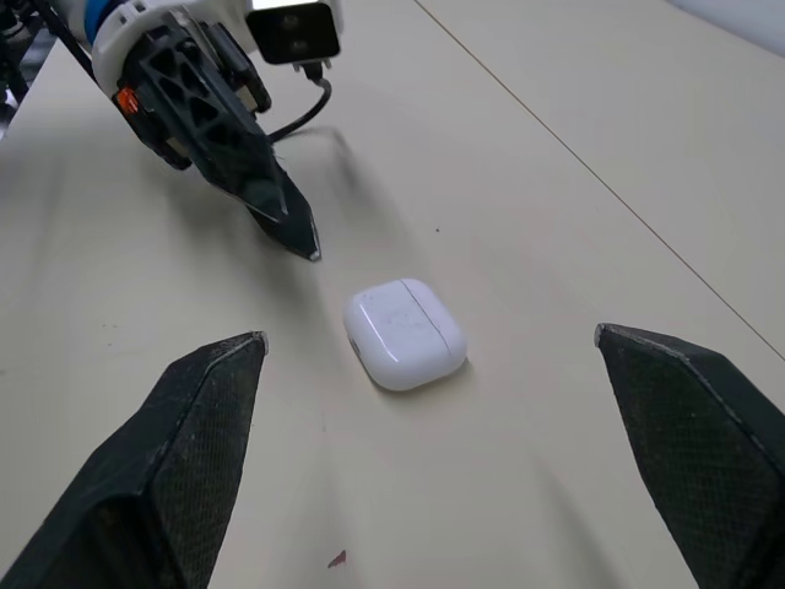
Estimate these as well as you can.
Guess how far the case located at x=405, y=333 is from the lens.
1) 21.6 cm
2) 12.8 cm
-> 1
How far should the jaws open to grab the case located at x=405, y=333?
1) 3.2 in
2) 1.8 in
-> 2
